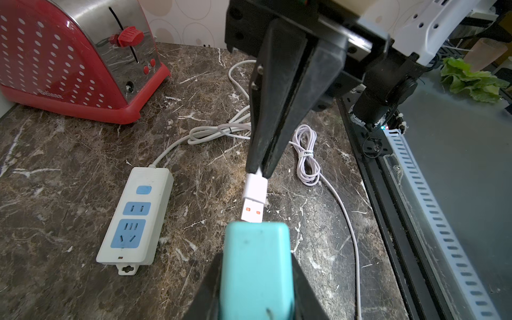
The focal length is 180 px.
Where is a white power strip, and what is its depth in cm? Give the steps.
Position in the image: (130, 241)
Edge pixels: (115, 210), (161, 228)
Apparent size = sqrt((161 - 115)**2 + (228 - 210)**2) = 49 px
Physical size ~ 6.5 cm
Depth = focal length * physical size / apparent size = 180 * 6.5 / 49 = 23.9 cm
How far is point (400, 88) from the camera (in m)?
0.317
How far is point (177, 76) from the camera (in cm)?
46.3
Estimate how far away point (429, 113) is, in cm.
46.7
